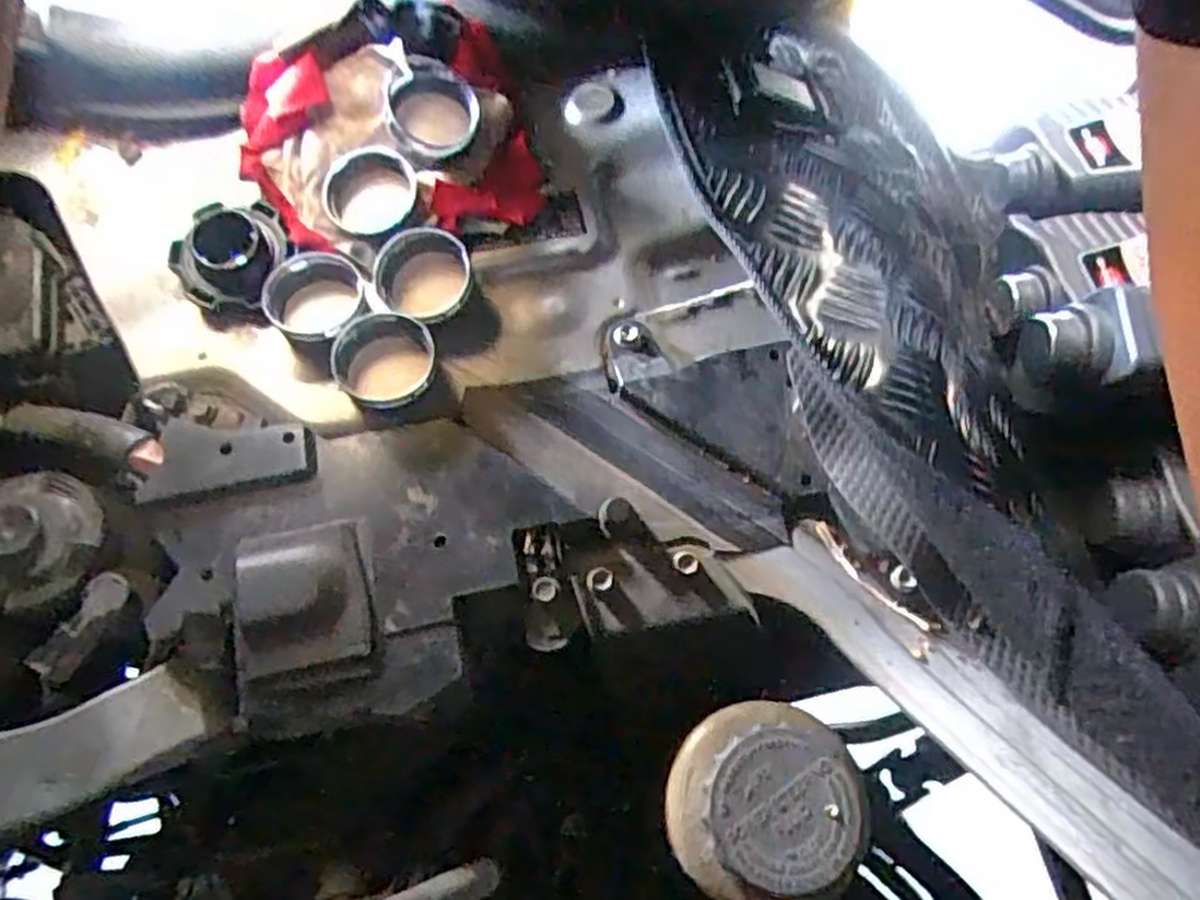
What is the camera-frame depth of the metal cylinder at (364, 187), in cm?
44.8
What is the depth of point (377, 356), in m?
0.399
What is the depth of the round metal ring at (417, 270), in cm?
43.5
